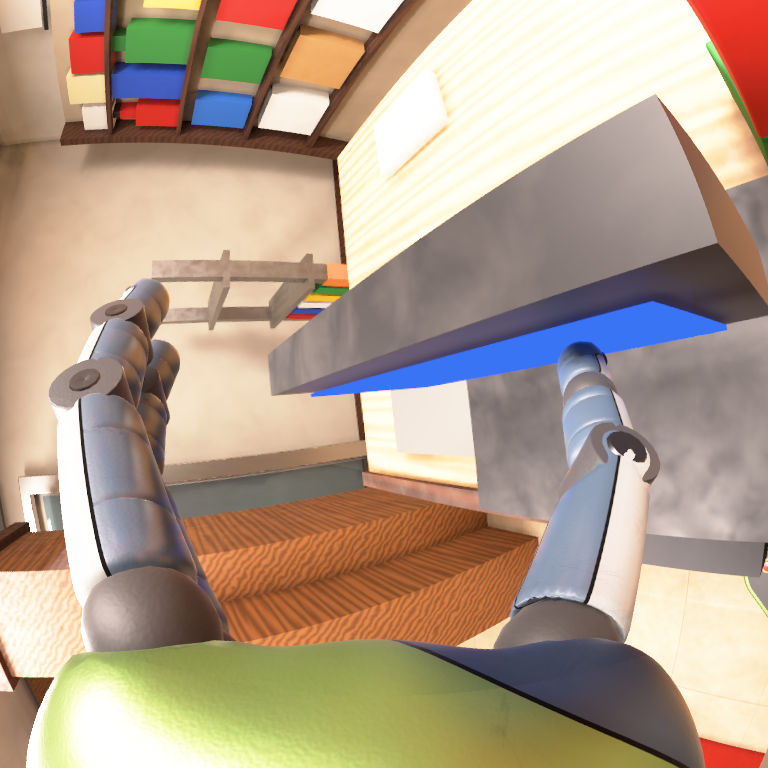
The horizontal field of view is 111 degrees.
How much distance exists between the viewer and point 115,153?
7.614 ft

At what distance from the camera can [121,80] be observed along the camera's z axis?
1.485 meters

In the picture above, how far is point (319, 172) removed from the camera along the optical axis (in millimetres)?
3231

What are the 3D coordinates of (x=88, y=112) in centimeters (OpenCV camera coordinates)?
(-191.3, -175.8, 163.1)

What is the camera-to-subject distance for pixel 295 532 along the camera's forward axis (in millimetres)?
1662

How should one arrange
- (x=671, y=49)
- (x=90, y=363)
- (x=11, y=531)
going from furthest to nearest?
(x=11, y=531) → (x=671, y=49) → (x=90, y=363)

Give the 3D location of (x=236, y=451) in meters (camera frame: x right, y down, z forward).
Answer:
(-1.045, 0.478, 2.657)

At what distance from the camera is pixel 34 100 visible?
1.541 metres

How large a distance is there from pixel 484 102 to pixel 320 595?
5.535ft

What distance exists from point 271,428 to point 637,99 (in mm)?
2795

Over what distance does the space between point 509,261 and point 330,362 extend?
5.65 inches

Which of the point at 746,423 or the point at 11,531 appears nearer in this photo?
the point at 746,423

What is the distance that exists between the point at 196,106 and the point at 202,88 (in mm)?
131

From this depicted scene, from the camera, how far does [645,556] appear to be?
387 millimetres

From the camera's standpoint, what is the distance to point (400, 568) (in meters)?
1.660

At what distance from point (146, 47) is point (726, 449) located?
8.811ft

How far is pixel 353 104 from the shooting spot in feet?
7.728

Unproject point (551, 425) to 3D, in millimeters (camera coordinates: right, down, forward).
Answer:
(189, 47, 420)

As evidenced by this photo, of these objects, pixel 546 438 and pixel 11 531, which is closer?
pixel 546 438

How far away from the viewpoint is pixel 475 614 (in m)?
1.536

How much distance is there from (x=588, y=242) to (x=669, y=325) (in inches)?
3.07

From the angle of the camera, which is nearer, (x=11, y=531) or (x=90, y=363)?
(x=90, y=363)

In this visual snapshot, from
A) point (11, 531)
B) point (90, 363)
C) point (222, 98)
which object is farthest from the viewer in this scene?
point (222, 98)
